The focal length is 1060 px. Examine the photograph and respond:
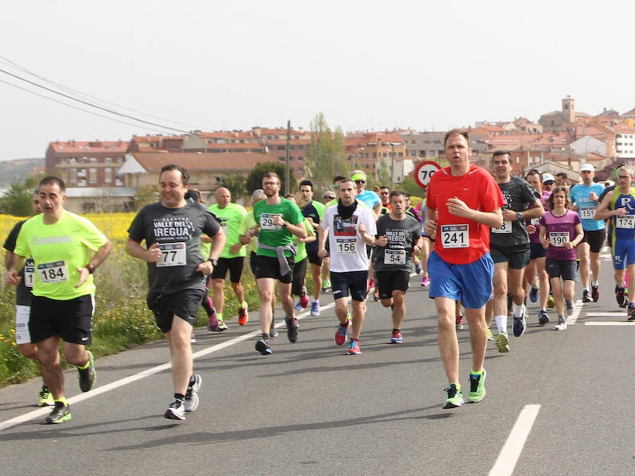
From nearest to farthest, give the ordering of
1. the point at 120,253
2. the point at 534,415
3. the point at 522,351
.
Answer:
the point at 534,415, the point at 522,351, the point at 120,253

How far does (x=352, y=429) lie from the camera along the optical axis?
731cm

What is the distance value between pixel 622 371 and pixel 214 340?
5.00m

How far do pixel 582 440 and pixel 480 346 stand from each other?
4.89ft

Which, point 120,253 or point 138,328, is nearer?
point 138,328

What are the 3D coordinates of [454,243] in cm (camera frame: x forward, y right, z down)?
(797, 103, 4)

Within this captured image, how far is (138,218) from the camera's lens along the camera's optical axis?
7976 mm

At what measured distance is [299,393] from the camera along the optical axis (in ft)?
29.1

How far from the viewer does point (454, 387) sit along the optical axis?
7823 mm

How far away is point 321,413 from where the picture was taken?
312 inches

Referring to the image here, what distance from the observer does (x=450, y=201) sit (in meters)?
7.76

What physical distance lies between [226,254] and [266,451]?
24.5 feet

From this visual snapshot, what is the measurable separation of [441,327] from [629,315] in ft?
20.2

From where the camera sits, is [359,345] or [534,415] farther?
[359,345]

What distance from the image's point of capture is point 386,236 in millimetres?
11780

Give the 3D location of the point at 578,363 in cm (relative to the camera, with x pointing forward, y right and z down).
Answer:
(1010, 248, 119)

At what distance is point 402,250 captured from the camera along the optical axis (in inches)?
468

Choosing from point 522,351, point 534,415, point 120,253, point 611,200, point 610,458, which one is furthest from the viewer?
point 120,253

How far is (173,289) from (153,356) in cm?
377

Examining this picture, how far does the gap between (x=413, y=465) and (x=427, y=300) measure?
1082 centimetres

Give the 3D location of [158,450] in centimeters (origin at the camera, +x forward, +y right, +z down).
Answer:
(683, -102, 136)

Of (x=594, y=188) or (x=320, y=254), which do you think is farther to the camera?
(x=594, y=188)

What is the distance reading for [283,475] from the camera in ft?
20.0
